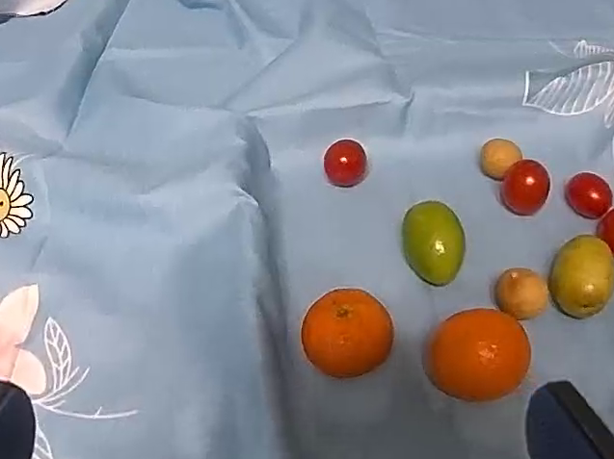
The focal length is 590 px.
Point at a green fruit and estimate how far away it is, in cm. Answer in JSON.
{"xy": [432, 230], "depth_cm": 29.9}
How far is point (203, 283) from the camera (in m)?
0.301
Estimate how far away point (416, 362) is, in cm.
27.9
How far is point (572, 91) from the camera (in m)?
0.375
